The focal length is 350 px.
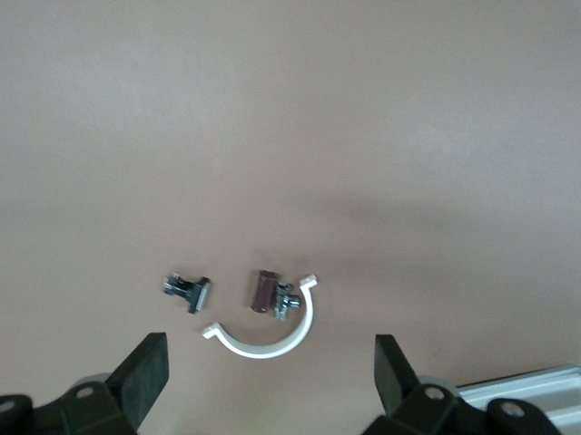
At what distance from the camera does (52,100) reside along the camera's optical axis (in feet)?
1.56

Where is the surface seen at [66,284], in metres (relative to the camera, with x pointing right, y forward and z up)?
(-0.346, 0.533, -0.096)

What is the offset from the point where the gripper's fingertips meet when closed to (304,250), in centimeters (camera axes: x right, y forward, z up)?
(2.8, 39.1, 1.6)

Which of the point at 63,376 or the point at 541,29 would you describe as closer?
the point at 541,29

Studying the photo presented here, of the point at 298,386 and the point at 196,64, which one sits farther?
the point at 298,386

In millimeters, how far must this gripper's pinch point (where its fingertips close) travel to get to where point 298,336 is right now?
423

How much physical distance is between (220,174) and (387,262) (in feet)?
0.98

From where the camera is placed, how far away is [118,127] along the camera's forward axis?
49.2cm

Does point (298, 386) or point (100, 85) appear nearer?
point (100, 85)

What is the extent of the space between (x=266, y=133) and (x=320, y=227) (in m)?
0.16

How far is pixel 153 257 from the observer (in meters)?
0.54

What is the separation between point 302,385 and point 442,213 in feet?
1.23

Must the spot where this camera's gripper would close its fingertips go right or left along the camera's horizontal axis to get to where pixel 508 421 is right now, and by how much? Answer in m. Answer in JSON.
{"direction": "right", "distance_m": 0.066}

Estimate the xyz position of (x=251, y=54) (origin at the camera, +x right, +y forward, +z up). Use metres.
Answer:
(-0.059, 0.487, 0.232)

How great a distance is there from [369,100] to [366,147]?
0.223ft

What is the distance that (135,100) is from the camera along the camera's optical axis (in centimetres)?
48.6

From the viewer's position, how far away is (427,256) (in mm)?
576

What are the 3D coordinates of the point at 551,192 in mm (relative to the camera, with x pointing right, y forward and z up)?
(423, 571, 47)

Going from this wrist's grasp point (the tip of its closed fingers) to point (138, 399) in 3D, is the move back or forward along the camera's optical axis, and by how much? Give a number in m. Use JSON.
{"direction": "back", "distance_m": 0.041}

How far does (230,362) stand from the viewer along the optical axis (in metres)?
0.58

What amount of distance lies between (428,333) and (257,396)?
31.6 cm

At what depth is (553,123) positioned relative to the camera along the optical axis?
0.55 metres

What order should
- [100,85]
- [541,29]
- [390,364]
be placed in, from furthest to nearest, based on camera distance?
[541,29]
[100,85]
[390,364]

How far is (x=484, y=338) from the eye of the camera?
620 mm

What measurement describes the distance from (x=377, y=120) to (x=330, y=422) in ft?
1.73

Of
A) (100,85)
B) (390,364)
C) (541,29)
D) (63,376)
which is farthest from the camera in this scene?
(63,376)

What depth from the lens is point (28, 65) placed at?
1.527 feet
